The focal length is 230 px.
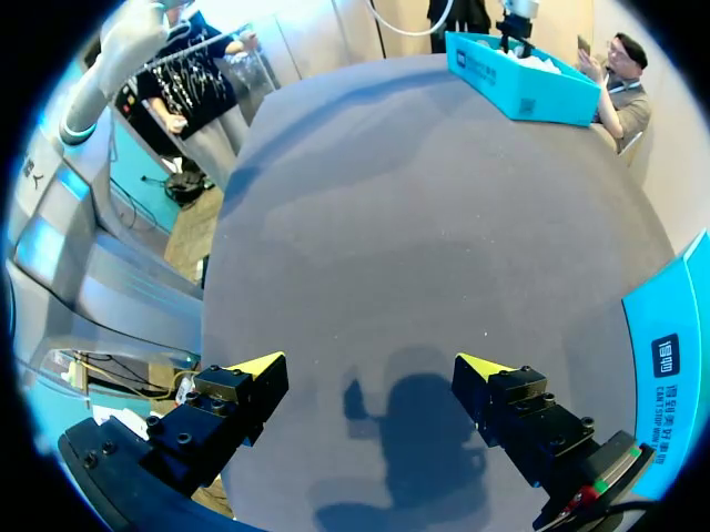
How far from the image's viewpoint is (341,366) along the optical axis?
0.24 m

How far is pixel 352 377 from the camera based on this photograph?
0.780 feet

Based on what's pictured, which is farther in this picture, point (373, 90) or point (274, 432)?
point (373, 90)

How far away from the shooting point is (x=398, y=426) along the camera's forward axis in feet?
0.68

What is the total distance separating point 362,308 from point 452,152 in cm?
29.2

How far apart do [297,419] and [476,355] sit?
0.22 metres

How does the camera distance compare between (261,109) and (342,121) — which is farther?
(261,109)

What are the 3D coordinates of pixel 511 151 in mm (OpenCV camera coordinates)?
(251, -216, 319)

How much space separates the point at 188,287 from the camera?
576mm

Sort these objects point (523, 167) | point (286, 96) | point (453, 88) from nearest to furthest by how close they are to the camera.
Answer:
point (523, 167), point (453, 88), point (286, 96)

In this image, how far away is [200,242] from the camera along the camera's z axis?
60.43 inches

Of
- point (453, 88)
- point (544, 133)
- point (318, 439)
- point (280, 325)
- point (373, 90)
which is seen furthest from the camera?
point (373, 90)

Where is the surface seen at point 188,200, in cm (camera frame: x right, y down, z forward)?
(-192.6, -76.7, 181.3)

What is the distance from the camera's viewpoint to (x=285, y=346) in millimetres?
265

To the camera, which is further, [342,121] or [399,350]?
[342,121]

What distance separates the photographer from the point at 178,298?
489 millimetres

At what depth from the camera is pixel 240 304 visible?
30.2 cm

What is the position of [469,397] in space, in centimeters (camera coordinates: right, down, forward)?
(4.6, 5.8, 9.1)

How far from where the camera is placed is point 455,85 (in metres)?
0.44

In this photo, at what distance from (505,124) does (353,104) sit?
354 millimetres

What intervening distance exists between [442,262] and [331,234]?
0.15 m

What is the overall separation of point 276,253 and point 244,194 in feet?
0.62

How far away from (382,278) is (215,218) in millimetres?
1906
